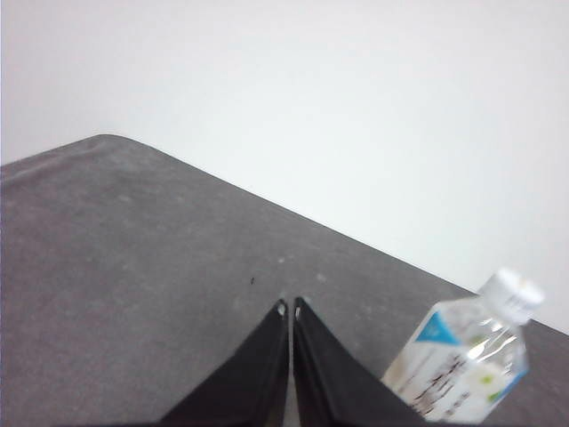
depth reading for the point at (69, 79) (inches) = 27.8
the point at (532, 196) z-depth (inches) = 26.3
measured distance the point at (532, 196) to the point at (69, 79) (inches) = 31.9
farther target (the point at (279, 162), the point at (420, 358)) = point at (279, 162)
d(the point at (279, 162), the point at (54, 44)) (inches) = 16.8
